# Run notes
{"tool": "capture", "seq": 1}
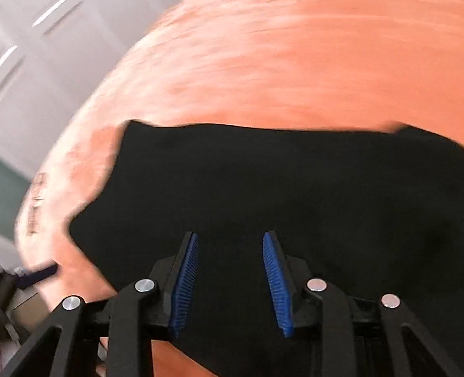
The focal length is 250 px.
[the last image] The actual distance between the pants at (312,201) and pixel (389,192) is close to 6.3cm.
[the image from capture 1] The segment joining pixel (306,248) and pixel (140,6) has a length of 150.7cm.
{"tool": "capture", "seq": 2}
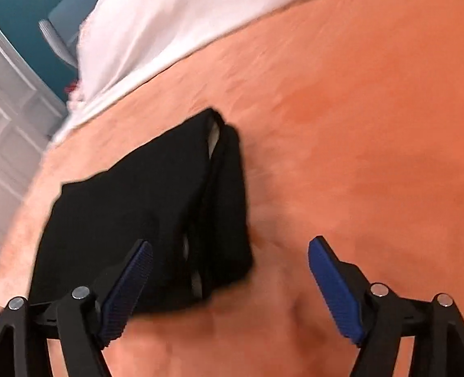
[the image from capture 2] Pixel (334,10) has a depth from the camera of 43.0cm.
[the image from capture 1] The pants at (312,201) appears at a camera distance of 19.2cm.
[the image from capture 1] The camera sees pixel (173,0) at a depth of 124.3cm.
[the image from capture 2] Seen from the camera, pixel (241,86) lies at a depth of 35.9cm.
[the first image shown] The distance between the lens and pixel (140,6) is 107.6cm.
